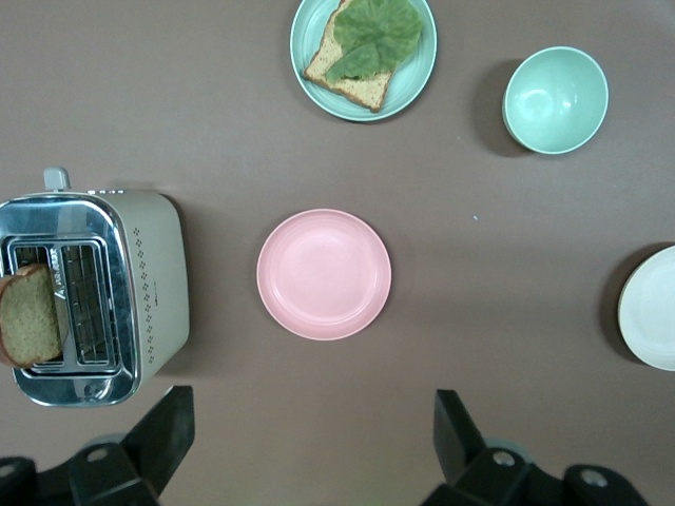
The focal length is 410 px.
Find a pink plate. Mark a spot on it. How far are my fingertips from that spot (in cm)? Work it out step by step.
Where the fingertips would meet: pixel (315, 412), depth: about 16.4 cm
Pink plate: pixel (324, 274), depth: about 62.3 cm
Ahead = object depth - fingertip depth = 62.3 - 16.4 = 45.9 cm
Right of the fingertips: about -1.5 cm
Down from the fingertips: about -3.6 cm
Straight-line distance = sqrt(ahead^2 + right^2 + down^2) = sqrt(45.9^2 + (-1.5)^2 + (-3.6)^2) = 46.1 cm
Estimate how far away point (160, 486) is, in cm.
12.3
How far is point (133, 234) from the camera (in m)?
0.47
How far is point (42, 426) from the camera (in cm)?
66.7
